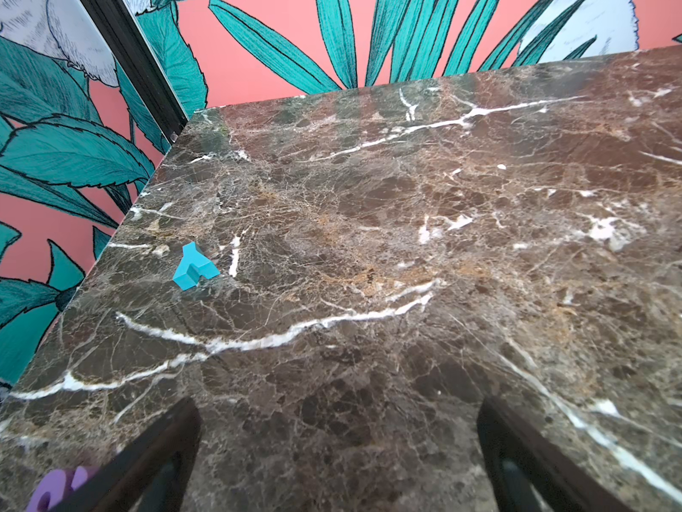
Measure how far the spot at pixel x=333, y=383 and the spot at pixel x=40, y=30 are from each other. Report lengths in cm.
37.9 cm
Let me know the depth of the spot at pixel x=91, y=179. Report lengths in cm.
29.4 cm
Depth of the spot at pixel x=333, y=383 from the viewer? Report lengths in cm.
16.4 cm
